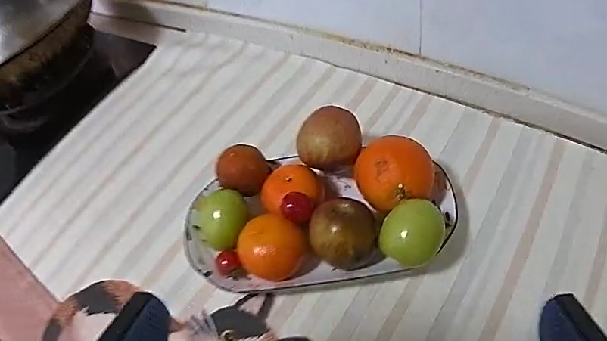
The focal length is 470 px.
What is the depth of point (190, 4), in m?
0.735
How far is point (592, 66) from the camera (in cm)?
46.7
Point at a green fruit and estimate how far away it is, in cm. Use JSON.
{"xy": [412, 234], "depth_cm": 39.7}
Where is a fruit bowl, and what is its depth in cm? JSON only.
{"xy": [374, 268], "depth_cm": 43.5}
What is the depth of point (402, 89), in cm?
61.8
